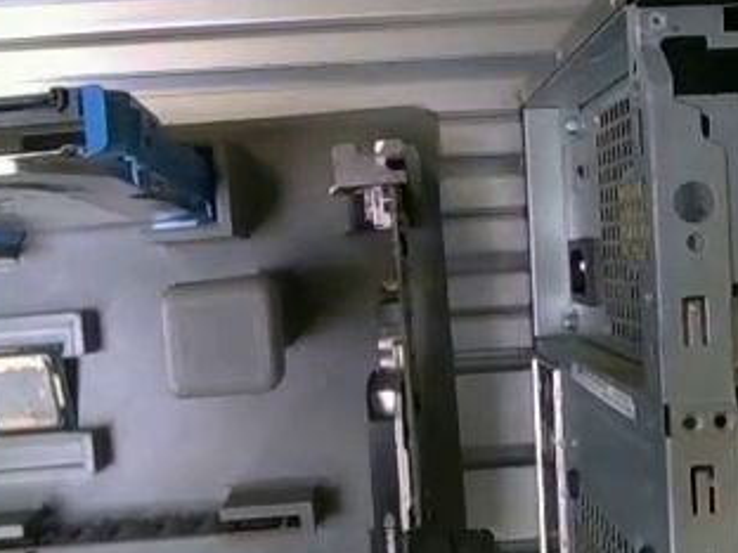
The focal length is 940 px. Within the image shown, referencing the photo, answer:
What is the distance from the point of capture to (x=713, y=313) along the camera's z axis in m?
0.207

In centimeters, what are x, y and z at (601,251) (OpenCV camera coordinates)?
(7.9, -0.8, 31.4)

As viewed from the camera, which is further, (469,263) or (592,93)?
(469,263)

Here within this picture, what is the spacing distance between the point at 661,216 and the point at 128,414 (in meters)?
0.241

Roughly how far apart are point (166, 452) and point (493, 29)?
0.702ft

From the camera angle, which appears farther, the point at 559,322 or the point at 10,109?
the point at 559,322

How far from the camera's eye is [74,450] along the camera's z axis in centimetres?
36.6

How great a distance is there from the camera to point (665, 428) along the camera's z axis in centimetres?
20.9

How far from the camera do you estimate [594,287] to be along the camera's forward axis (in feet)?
1.064

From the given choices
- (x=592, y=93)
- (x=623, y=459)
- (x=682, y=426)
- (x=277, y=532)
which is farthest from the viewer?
(x=277, y=532)

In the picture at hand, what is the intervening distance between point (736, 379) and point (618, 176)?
0.285ft

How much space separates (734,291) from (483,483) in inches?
7.53

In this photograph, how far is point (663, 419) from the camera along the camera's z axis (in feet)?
0.684

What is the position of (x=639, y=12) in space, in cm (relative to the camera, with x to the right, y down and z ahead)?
(6.2, -6.0, 21.2)

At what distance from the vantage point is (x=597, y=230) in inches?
12.63

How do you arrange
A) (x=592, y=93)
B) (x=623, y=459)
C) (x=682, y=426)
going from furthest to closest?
(x=592, y=93)
(x=623, y=459)
(x=682, y=426)

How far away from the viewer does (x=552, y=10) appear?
1.227 feet

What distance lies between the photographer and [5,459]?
1.207 feet

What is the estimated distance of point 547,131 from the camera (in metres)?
0.367

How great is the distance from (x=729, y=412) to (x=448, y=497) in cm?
18.7

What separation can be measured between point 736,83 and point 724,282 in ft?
0.148

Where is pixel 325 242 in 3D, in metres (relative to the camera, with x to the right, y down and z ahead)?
(-0.017, -0.014, 0.371)
